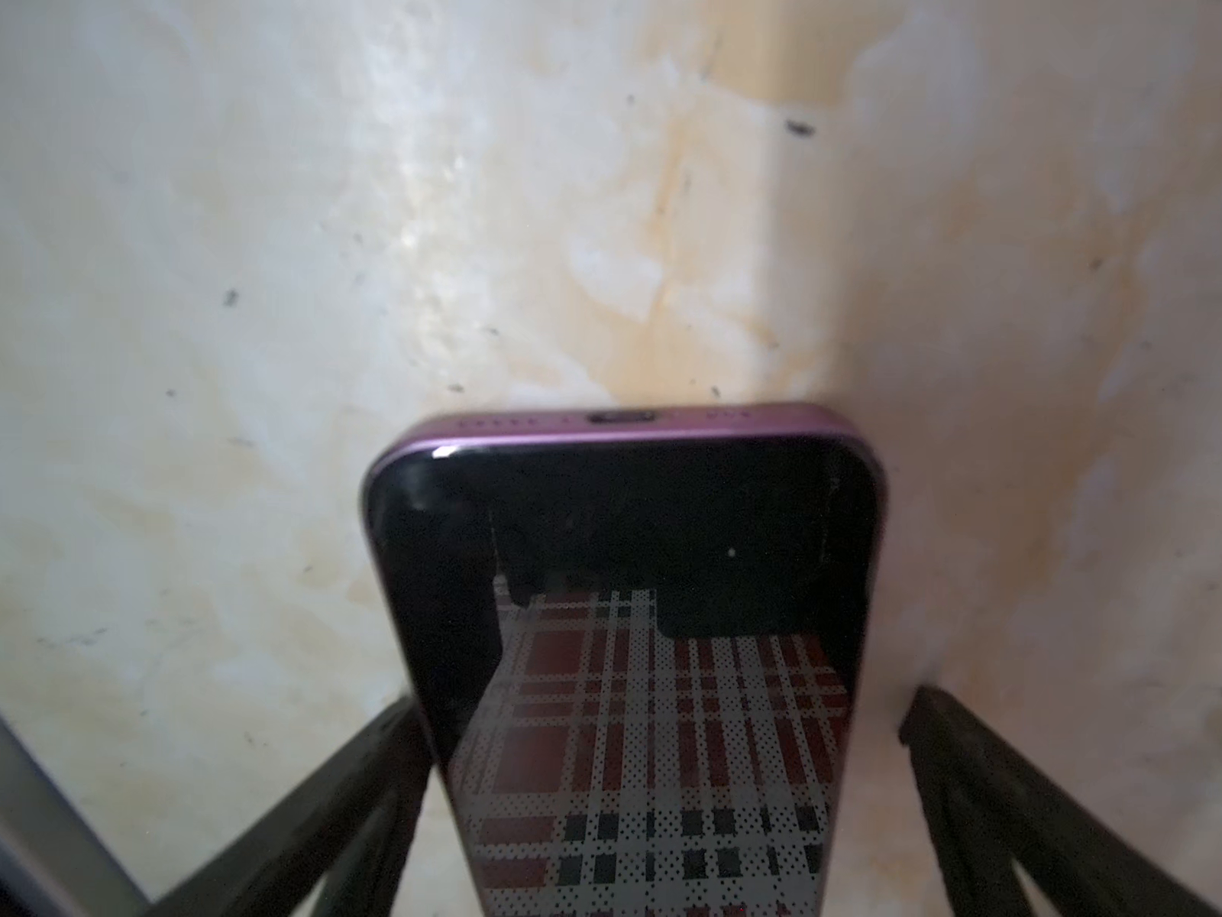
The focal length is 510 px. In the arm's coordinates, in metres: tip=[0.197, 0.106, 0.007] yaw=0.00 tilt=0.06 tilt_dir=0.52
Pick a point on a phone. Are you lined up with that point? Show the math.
Phone: at (624, 565)
Spot straight below the gripper: (665, 725)
Gap right in the picture ≈ -0.006 m
Gap up in the picture ≈ 0.041 m
Picture right, in the arm's axes = (cos(yaw), sin(yaw)) = (cos(0.00), sin(0.00)) = (1.000, 0.000)
Picture up, in the arm's axes = (-sin(yaw), cos(yaw)) = (0.000, 1.000)
Move = gap right × picture right + gap up × picture up = -0.006 × (1.000, 0.000) + 0.041 × (0.000, 1.000) = (-0.006, 0.041) m
Target = tip + move = (0.197, 0.106) + (-0.006, 0.041) = (0.191, 0.147) m
Length of the move = √((-0.006)² + 0.041²) = 0.041 m
Lined up (within 0.02 m)? 0.041 ≥ 0.02, so no
